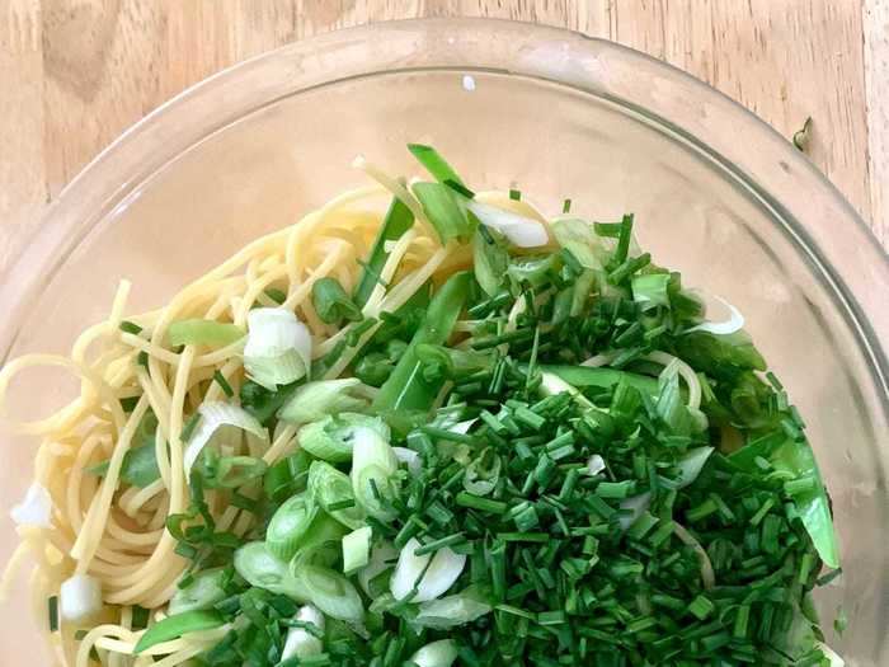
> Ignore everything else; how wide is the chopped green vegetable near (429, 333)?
1.3 cm
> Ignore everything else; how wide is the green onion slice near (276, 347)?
1.8 cm
